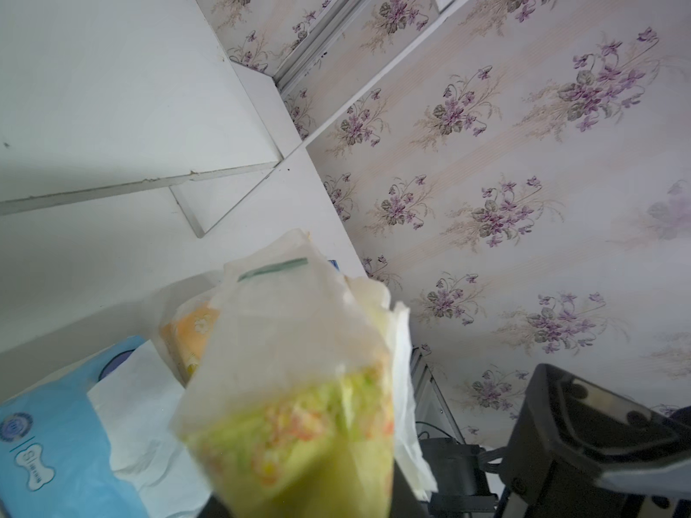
Point (550, 461) has a depth from the camera of 17.6 cm.
Depth-wise, of point (583, 103) and point (239, 103), the nearer is point (239, 103).
The camera is separated from point (590, 159) by 55.3 cm.
